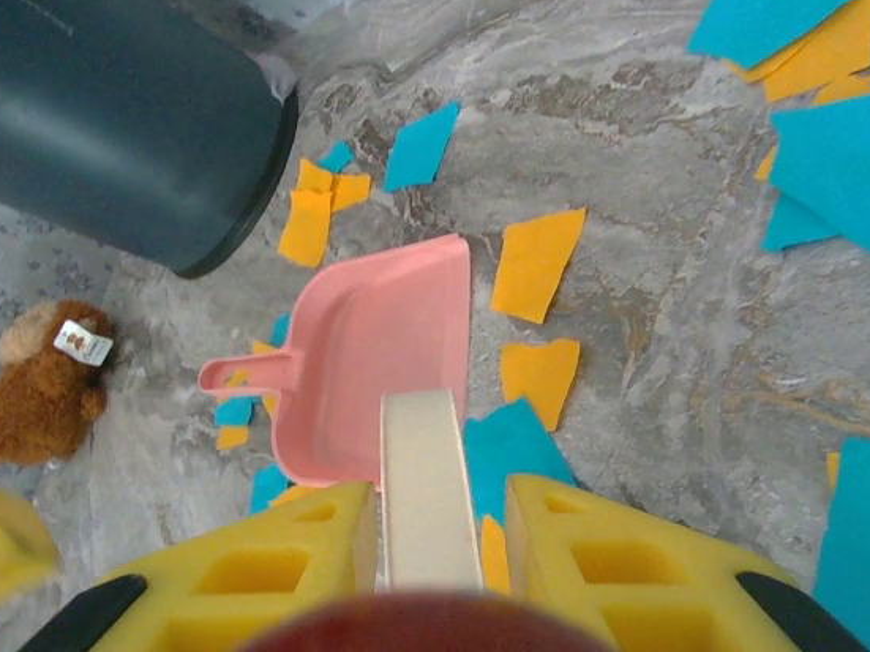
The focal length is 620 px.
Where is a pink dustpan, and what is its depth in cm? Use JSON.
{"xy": [379, 324], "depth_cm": 39.2}
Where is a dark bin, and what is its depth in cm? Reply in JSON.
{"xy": [86, 108], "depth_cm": 46.1}
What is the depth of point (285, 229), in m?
0.518
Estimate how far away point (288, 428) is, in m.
0.379
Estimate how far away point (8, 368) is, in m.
0.643
